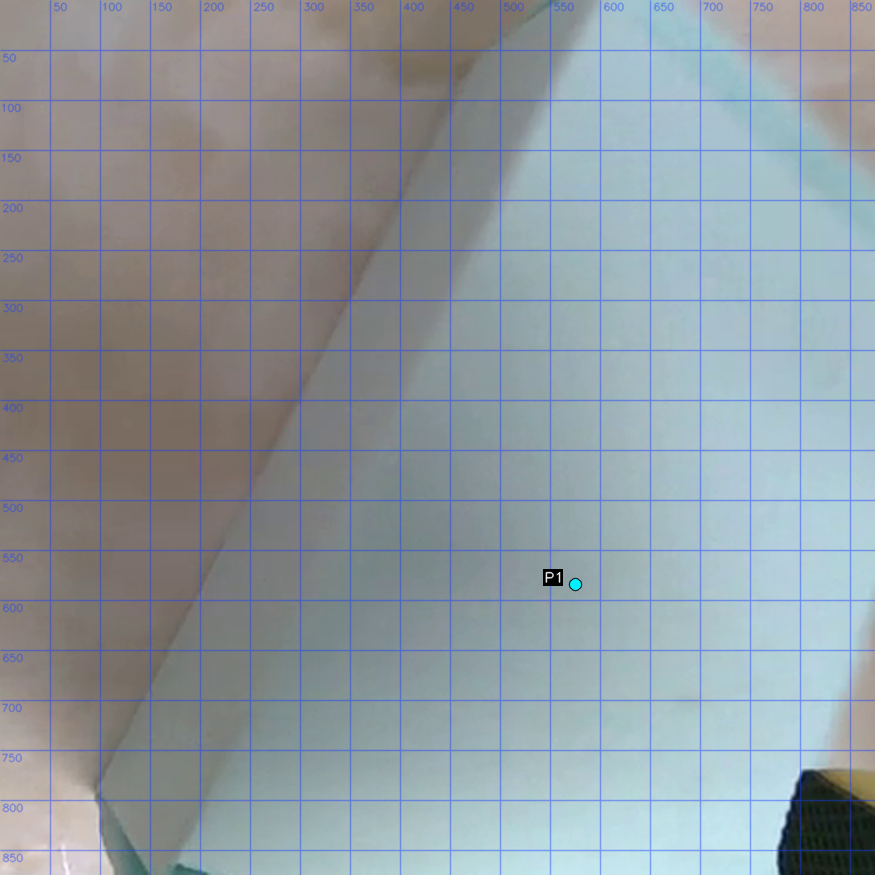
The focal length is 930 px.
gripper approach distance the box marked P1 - 4.7 cm
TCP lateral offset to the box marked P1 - 3.6 cm to the right
